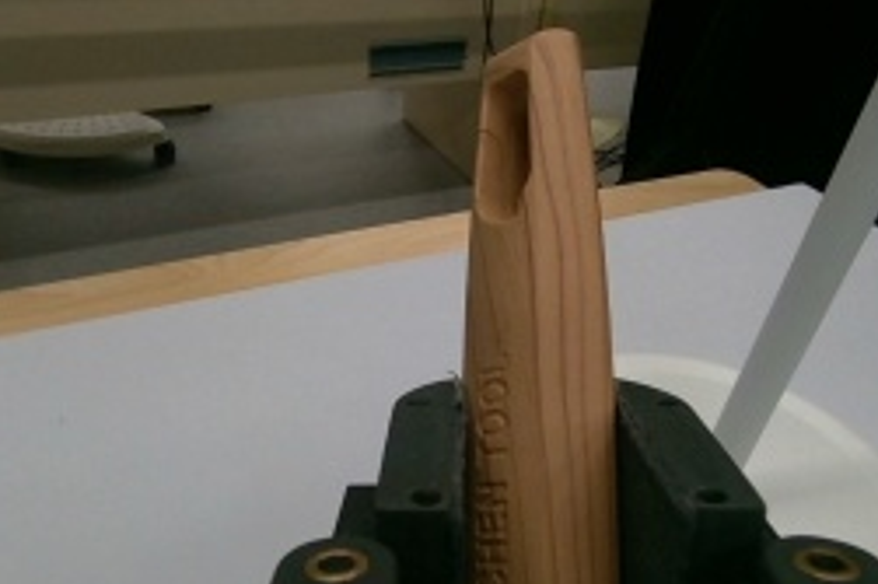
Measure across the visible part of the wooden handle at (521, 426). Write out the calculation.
Actual size ≈ 1.8 cm
Endpoints: (470, 426), (613, 426)
Apparent size = 613 - 470 = 143 px
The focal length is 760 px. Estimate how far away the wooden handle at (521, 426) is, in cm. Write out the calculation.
Distance = focal length × actual size / apparent size = 760 × 1.8 / 143 = 9.6 cm
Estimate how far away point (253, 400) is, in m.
0.389
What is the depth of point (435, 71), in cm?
152.5
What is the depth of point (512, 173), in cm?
10.2
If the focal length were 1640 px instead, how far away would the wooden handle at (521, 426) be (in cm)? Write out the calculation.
Distance = focal length × actual size / apparent size = 1640 × 1.8 / 143 = 20.6 cm
